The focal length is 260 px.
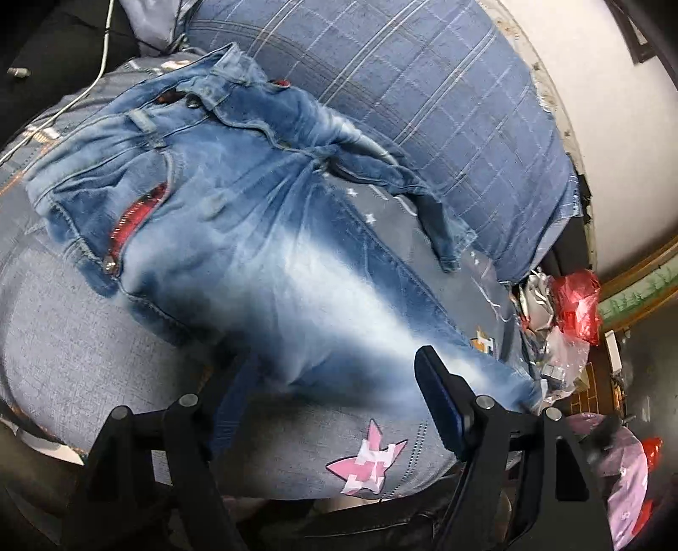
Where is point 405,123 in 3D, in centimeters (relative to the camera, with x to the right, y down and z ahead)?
(12.8, -29.2, 40.2)

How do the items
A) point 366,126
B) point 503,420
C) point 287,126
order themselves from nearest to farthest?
point 503,420 < point 287,126 < point 366,126

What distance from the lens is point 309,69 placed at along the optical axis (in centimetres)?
31.8

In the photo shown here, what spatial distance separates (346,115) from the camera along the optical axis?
388 millimetres

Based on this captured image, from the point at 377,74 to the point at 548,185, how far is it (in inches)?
21.32

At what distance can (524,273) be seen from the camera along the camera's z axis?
69.3 cm

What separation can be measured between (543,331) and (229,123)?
0.936 metres

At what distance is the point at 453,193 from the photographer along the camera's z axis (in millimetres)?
512

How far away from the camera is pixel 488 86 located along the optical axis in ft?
1.106

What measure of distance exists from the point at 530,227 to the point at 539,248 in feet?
0.318

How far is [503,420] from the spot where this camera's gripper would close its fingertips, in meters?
0.088

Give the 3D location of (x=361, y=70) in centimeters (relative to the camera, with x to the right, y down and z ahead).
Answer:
(4.3, -35.3, 32.5)

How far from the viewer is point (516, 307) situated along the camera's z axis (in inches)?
27.60

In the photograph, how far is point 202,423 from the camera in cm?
6.4

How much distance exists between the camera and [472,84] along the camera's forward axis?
339mm

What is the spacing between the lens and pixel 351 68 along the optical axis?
322 mm

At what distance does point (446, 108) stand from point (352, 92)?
0.598 feet

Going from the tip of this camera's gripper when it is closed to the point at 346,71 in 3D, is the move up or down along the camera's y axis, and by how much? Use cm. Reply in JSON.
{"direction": "up", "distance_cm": 38.3}

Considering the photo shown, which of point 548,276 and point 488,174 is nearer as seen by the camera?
point 488,174

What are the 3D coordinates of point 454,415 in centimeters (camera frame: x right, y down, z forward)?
(3.9, 4.3, 7.1)

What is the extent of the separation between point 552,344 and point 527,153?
57.5cm

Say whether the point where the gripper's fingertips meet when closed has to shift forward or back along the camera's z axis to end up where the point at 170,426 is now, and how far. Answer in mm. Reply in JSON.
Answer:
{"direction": "back", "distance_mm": 75}

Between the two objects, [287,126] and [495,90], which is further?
[495,90]

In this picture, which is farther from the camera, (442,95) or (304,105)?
(442,95)

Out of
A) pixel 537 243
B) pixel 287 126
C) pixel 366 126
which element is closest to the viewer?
pixel 287 126

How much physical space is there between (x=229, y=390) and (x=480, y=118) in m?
0.585

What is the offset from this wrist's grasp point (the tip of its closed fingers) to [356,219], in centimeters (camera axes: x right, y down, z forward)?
(2.0, -9.4, 11.1)
